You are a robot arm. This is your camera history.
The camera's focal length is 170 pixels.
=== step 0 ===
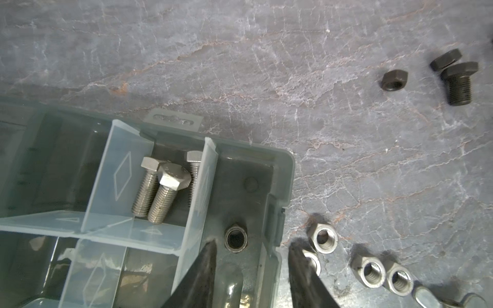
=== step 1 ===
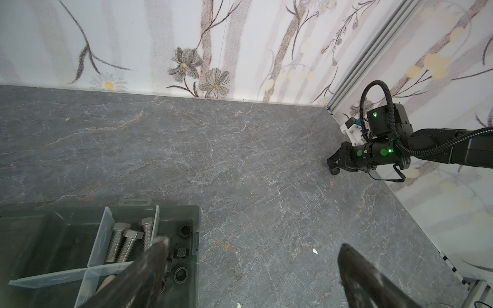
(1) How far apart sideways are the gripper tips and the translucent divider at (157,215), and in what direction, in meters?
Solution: 0.143 left
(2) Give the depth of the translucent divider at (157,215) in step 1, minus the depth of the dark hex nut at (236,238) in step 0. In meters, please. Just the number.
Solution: 0.100
